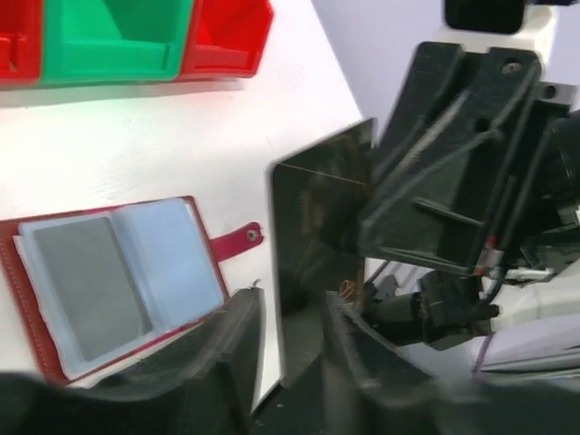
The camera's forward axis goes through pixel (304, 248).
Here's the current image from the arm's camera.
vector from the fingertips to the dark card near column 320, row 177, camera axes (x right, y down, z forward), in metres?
[0.010, -0.038, -0.013]
